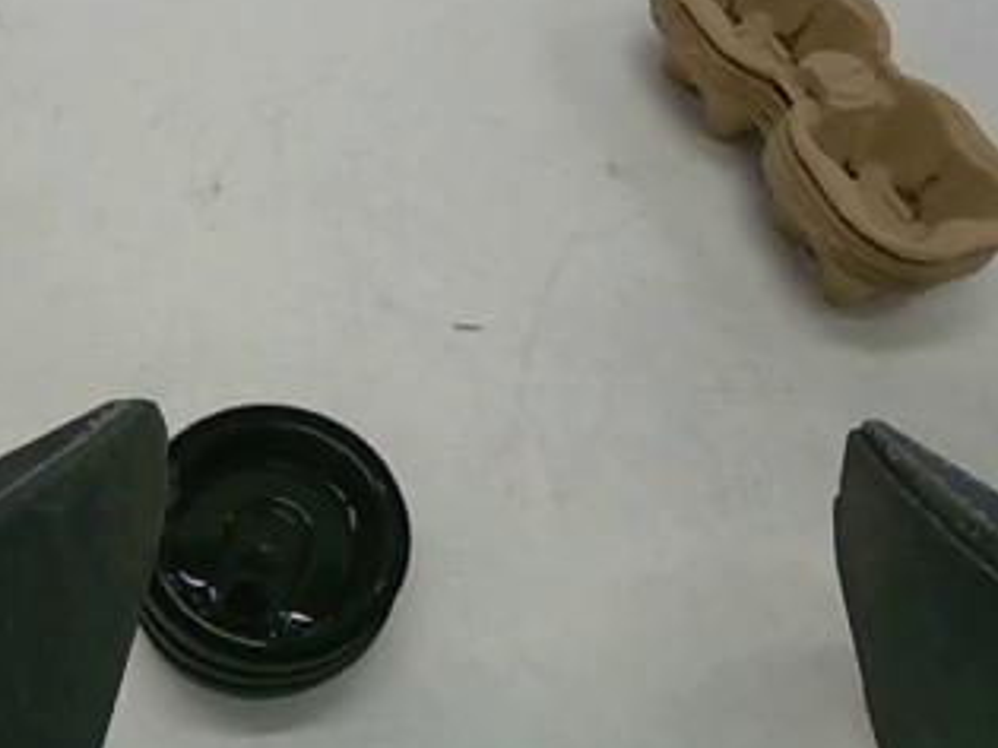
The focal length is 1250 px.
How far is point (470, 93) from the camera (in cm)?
60.9
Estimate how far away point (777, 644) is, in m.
0.477
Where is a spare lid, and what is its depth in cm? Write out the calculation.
Location: (280, 543)
Edges: (258, 695), (304, 410)
Size in the image = sqrt((304 - 258)**2 + (695 - 410)**2) = 289 px
Real size ~ 9.3 cm
Depth = focal length * real size / size in the image = 1250 * 9.3 / 289 = 40.2 cm
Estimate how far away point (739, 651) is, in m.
0.471
